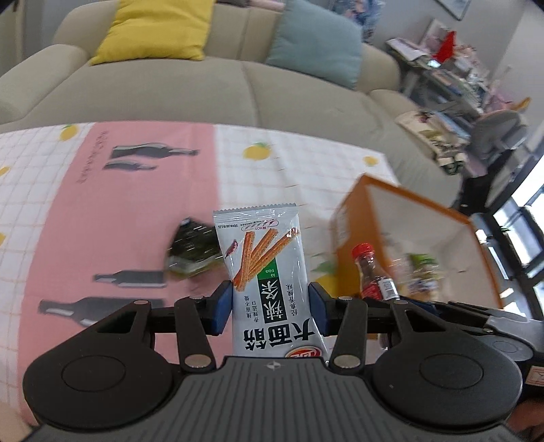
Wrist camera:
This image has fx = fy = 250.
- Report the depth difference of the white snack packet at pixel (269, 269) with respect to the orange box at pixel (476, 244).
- Approximately -238 mm.
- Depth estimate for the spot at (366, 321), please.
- Depth: 81 mm.
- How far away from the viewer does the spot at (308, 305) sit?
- The depth is 143 mm.
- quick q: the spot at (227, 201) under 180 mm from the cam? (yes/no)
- no
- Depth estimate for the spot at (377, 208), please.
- 405 mm, roughly.
